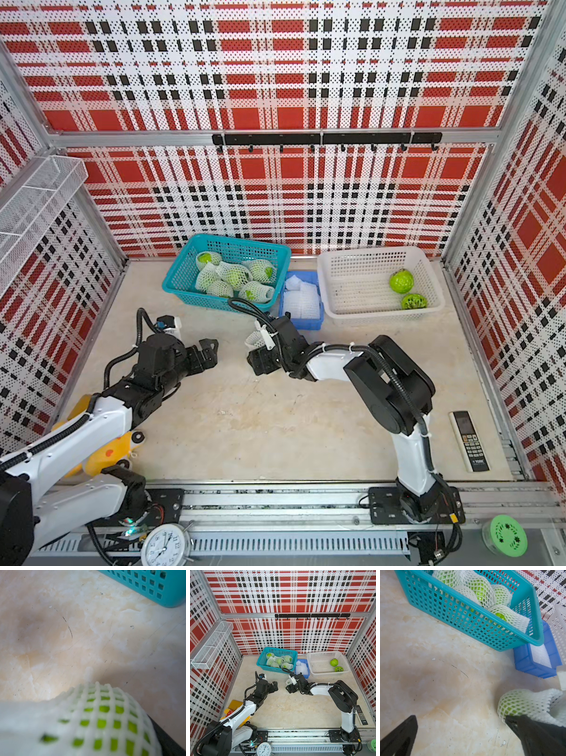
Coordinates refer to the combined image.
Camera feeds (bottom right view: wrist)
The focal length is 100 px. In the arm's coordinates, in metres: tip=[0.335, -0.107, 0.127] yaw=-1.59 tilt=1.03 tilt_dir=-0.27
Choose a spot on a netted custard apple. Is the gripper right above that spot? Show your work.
Netted custard apple: pixel (514, 706)
Spot straight below the gripper: (443, 722)
Offset right in the image ≈ 0.115 m
Offset up in the image ≈ 0.022 m
Image right, in the arm's axes = (cos(yaw), sin(yaw)) = (cos(-1.59), sin(-1.59)) = (-0.019, -1.000)
Image up, in the arm's axes = (-sin(yaw), cos(yaw)) = (1.000, -0.019)
Move = offset right × image right + offset up × image up = 0.115 × (-0.019, -1.000) + 0.022 × (1.000, -0.019) = (0.020, -0.115) m
New position = tip + move = (0.335, -0.107) + (0.020, -0.115) = (0.355, -0.222) m
Length of the move = √(0.020² + (-0.115)²) = 0.117 m
Lined up (within 0.02 m)? 0.117 ≥ 0.02, so no
